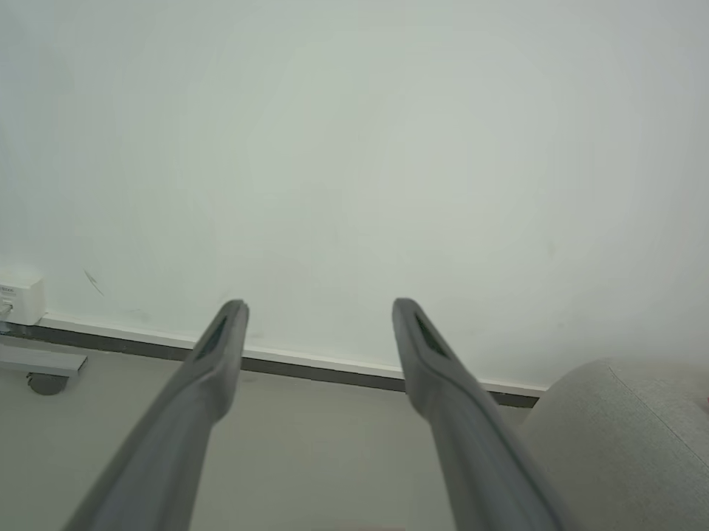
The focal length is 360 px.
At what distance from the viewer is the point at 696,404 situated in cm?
52.3

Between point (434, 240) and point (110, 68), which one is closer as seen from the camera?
point (110, 68)

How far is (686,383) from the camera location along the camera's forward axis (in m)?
0.567

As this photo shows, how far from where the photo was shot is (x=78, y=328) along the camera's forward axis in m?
0.696

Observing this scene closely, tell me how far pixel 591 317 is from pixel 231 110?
88.1cm

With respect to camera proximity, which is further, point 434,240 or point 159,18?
point 434,240

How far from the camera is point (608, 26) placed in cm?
60.6

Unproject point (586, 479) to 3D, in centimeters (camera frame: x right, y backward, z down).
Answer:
(34.7, -55.0, 32.1)

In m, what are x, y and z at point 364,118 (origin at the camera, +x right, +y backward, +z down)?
(0.016, -0.617, -0.246)

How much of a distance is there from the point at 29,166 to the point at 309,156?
19.61 inches

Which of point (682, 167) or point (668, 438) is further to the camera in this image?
point (682, 167)

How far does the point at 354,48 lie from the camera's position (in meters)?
0.569

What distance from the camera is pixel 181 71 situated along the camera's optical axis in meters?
0.545

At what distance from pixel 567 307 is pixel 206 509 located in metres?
0.830

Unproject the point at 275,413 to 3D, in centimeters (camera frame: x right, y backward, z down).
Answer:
(-16.7, -73.5, 31.4)

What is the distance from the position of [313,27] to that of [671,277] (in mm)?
901

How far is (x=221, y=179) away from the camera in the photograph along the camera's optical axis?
2.051ft

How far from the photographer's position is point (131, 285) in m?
0.690

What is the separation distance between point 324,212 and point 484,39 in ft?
1.218

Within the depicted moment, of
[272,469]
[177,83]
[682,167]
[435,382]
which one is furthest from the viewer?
[682,167]

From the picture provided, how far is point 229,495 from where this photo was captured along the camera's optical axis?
1.824 ft

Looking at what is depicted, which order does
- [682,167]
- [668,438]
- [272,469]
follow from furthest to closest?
[682,167], [272,469], [668,438]

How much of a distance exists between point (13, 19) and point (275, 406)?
812 millimetres
